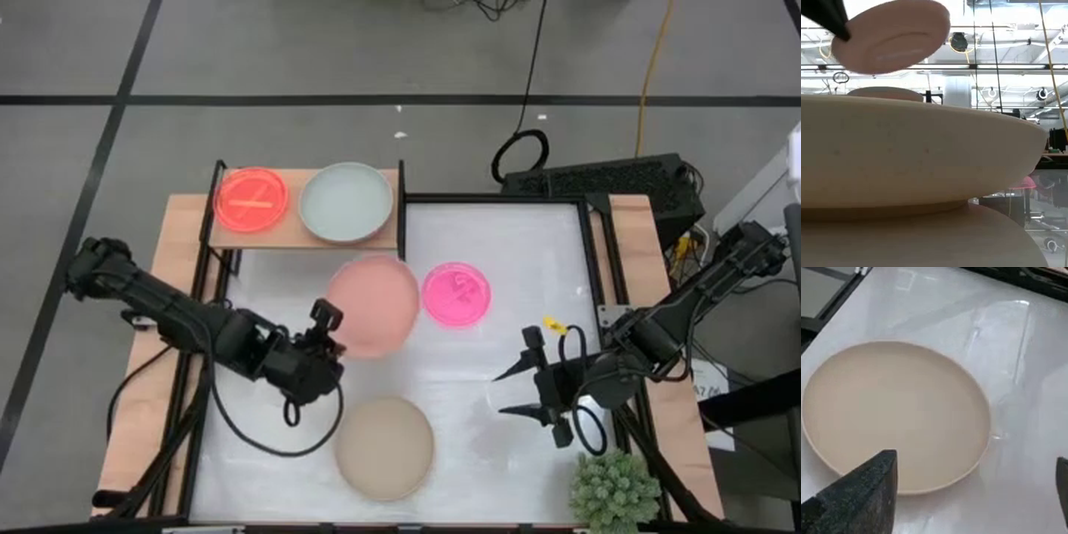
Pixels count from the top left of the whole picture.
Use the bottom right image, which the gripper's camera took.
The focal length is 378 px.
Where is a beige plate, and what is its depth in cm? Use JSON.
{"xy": [896, 415], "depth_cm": 40.5}
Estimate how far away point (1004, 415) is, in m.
0.448
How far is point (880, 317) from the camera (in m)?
0.521
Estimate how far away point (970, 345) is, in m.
0.521
